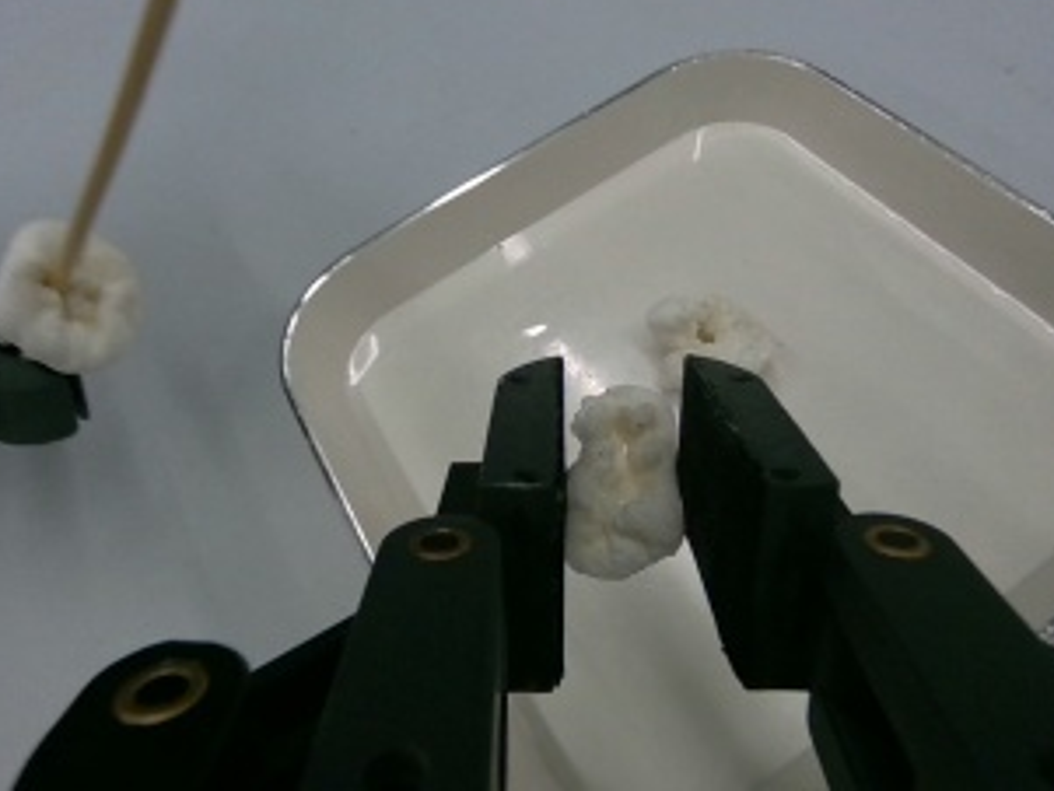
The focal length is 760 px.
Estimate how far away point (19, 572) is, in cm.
17.7
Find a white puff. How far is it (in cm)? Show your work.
Position in the image: (68, 327)
Edge pixels: (39, 358), (93, 240)
Span in the image = sqrt((93 - 39)^2 + (358 - 240)^2) = 130 px
Actual span ≈ 2.0 cm
Depth = focal length * actual span / span in the image = 760 * 2.0 / 130 = 11.7 cm
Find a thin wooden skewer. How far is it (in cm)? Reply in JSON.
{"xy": [68, 257], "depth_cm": 11.9}
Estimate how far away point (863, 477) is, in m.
0.147
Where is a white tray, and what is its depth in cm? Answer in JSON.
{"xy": [1017, 393], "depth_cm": 15.1}
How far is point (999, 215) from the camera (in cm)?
15.9
